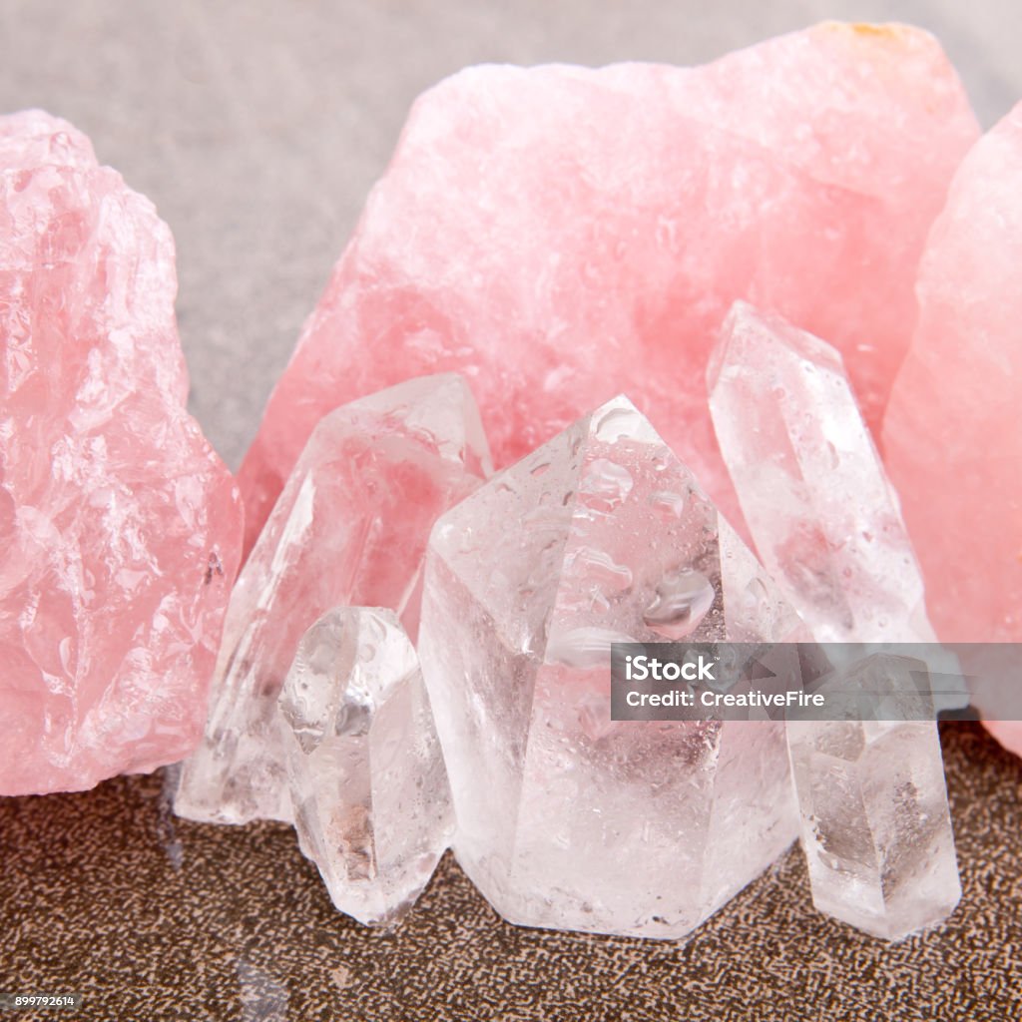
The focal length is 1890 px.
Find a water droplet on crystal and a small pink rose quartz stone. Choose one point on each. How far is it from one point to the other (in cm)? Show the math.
Water droplet on crystal: at (585, 647), depth ≈ 13.9 cm
Small pink rose quartz stone: at (634, 239), depth ≈ 16.8 cm
Gap in the image plane ≈ 3.5 cm
Depth gap = 16.8 - 13.9 = 2.9 cm
Straight-line distance = √(gap in the image plane² + depth gap²) = √(3.5² + 2.9²) = 4.5 cm
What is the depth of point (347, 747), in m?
0.138
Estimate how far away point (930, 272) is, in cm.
16.1
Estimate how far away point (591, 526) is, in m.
0.139
